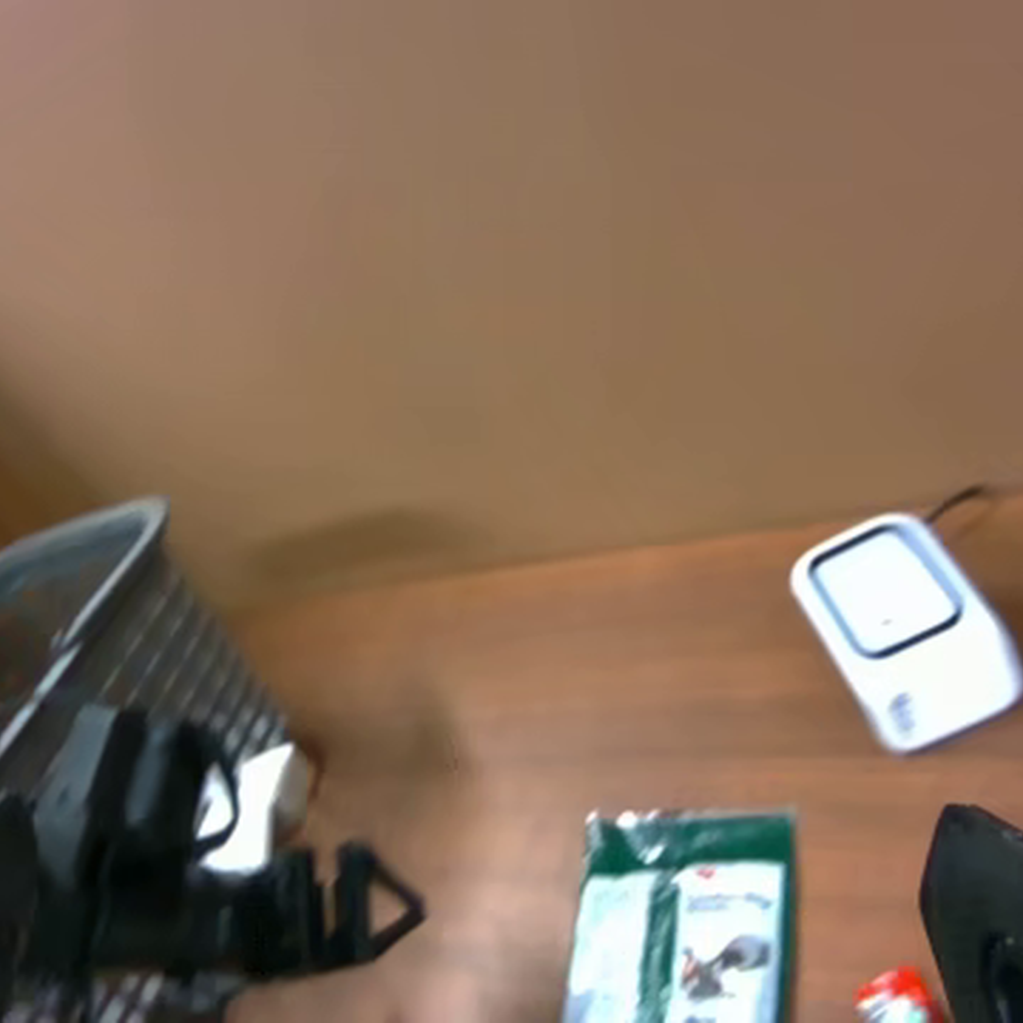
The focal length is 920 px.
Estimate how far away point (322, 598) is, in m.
1.083
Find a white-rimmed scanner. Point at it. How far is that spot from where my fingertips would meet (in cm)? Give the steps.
Where the fingertips would meet: pixel (478, 847), depth ≈ 9.5 cm
White-rimmed scanner: pixel (916, 637), depth ≈ 55.9 cm
Ahead = object depth - fingertip depth = 55.9 - 9.5 = 46.4 cm
Right of the fingertips ≈ 26.6 cm
Down from the fingertips ≈ 4.4 cm
Total distance = √(ahead² + right² + down²) = √(46.4² + 26.6² + 4.4²) = 53.7 cm
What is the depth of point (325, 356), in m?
0.822
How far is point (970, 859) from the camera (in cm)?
8.6
